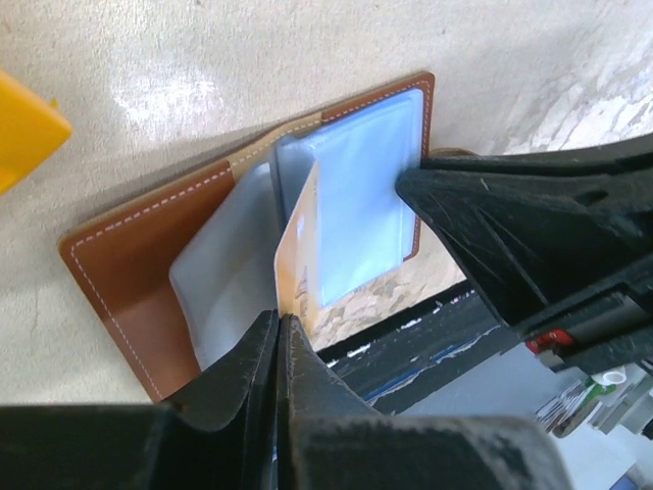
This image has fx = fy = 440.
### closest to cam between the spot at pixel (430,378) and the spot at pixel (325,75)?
spot at pixel (325,75)

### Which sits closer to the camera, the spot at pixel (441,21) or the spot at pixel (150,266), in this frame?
spot at pixel (150,266)

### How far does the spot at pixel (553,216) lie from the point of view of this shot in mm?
155

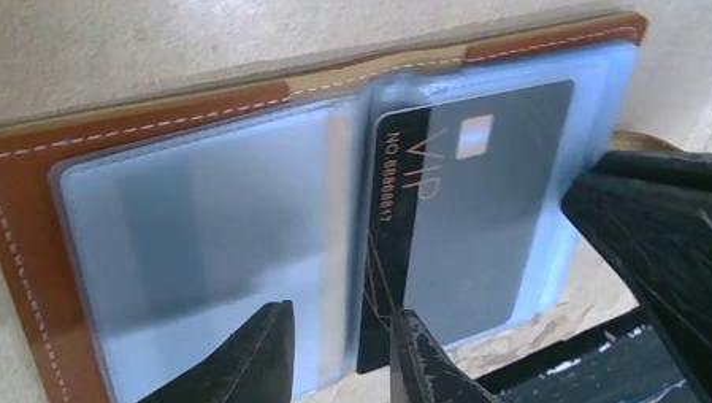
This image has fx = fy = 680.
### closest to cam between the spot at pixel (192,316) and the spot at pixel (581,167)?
spot at pixel (192,316)

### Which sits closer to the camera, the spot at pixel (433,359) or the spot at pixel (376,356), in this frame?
spot at pixel (433,359)

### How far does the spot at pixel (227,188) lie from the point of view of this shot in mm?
137

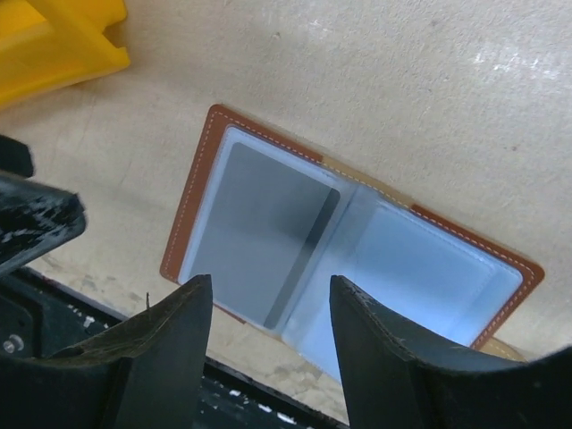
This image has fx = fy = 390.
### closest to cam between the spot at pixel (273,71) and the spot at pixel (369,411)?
spot at pixel (369,411)

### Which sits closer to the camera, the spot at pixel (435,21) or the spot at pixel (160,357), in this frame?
spot at pixel (160,357)

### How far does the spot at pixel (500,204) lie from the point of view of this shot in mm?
159

